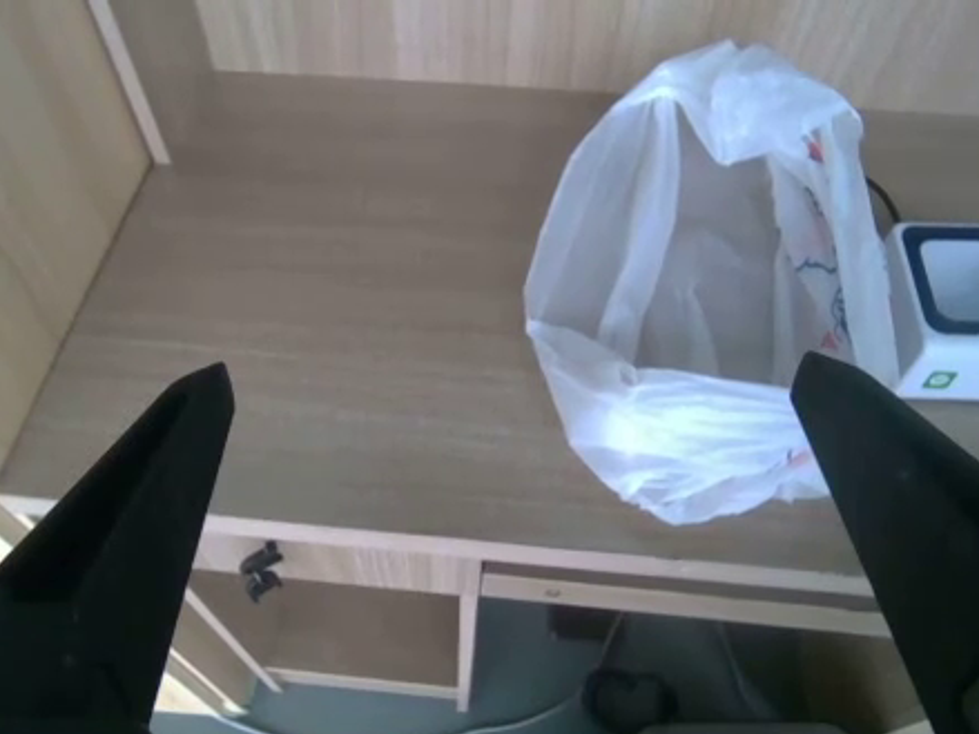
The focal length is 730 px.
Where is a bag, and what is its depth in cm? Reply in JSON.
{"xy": [705, 266], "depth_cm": 55.7}
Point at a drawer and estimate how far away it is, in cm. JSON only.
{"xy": [364, 567], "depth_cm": 54.4}
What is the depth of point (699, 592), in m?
0.535
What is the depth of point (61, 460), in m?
0.475
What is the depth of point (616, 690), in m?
1.074
